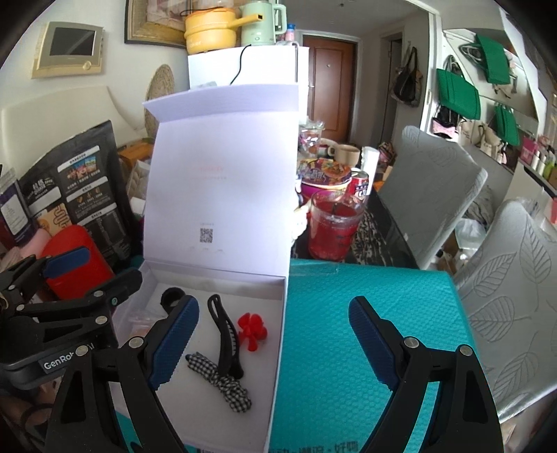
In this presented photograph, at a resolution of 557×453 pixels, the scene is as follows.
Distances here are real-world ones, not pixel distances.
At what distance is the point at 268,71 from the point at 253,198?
0.726 m

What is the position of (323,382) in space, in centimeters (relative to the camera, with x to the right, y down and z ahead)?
(6.0, 17.4, 21.1)

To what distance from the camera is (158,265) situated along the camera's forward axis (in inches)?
11.36

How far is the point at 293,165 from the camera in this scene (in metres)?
0.256

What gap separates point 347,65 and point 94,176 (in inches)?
152.00

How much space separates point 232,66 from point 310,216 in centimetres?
73.9

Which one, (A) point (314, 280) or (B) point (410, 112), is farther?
(B) point (410, 112)

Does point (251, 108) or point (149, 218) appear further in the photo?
point (149, 218)

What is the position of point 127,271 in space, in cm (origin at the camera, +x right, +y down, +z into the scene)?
(-10.4, 2.4, 12.6)

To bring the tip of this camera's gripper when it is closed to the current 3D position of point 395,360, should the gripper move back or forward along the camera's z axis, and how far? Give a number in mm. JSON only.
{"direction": "back", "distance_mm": 70}

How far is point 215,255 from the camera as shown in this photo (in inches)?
10.75

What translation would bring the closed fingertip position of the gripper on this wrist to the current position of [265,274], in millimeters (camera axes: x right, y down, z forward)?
(-12, 10, 140)

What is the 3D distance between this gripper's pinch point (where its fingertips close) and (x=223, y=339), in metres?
0.152

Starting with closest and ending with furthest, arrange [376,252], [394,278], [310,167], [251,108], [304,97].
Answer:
[251,108]
[394,278]
[376,252]
[310,167]
[304,97]

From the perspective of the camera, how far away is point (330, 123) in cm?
325.3

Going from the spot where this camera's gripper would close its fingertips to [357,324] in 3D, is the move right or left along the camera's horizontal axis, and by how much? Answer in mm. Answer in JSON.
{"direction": "right", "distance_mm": 41}

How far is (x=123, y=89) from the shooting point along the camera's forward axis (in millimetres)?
412

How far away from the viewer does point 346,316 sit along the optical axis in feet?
0.906

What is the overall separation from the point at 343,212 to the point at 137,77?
2.497ft

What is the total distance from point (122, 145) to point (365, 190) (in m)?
0.615

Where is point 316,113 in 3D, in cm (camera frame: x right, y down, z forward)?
(72.6, -211.0, 315.4)

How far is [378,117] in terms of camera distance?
2367 mm

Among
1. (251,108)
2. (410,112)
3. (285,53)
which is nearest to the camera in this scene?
(251,108)

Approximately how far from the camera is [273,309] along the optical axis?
0.946 feet

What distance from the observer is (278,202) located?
260mm

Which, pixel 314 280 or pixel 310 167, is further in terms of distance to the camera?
pixel 310 167

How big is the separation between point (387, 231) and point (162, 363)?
19.01 inches
